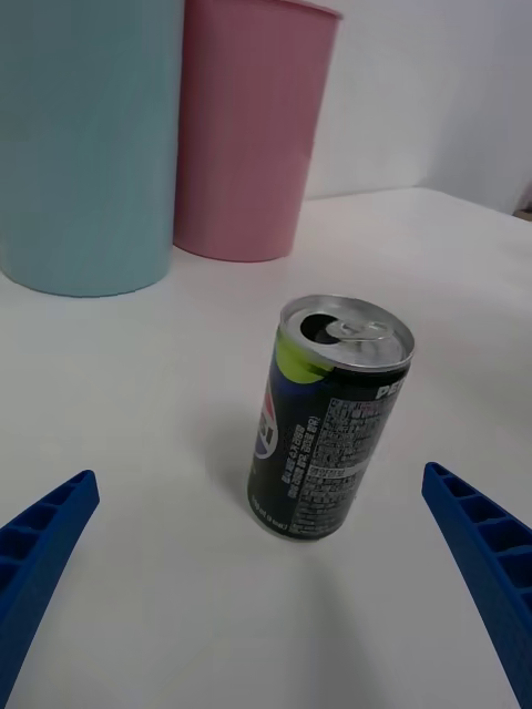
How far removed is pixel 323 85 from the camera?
0.399 metres

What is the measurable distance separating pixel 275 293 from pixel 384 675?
31.0cm

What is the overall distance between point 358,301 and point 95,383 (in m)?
0.175

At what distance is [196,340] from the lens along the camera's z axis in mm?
328

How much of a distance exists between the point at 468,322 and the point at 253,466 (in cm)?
30.2

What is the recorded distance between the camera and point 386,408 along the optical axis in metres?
0.164

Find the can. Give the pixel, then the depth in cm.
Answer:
(327,430), 16.2 cm

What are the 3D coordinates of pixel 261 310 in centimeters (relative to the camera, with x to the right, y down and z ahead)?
(-0.3, -4.0, 37.9)

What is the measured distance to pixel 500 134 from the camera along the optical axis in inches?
39.60

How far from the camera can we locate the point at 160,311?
0.357 metres

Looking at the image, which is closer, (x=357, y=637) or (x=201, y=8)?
(x=357, y=637)

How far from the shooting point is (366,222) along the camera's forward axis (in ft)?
2.112

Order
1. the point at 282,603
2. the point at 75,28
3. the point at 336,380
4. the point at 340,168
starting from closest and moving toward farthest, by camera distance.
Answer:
the point at 336,380
the point at 282,603
the point at 75,28
the point at 340,168

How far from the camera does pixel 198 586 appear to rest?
0.178 m

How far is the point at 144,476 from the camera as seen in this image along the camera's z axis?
219mm

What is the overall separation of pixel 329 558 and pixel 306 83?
37.7cm

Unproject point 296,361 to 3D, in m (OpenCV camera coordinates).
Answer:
(0.011, 0.002, 0.156)

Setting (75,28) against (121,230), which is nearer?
(75,28)
